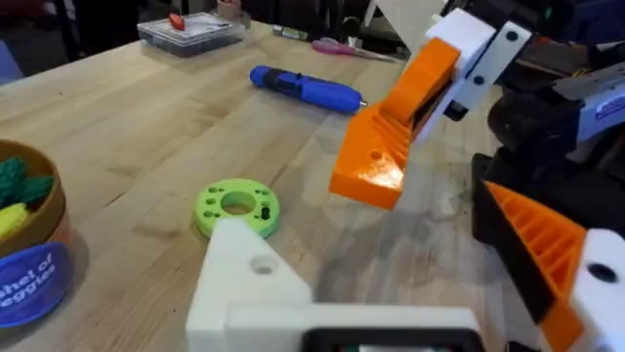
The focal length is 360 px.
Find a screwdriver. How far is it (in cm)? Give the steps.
Pixel: (333, 96)
Opposite edges: (305, 101), (311, 77)
Apparent size = √((311 - 305)² + (101 - 77)²) = 25 px
Actual size ≈ 4.2 cm
Depth = focal length · actual size / apparent size = 360 · 4.2 / 25 = 60.5 cm
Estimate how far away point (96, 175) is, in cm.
41.1
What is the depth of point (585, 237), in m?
0.122
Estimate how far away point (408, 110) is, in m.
0.210
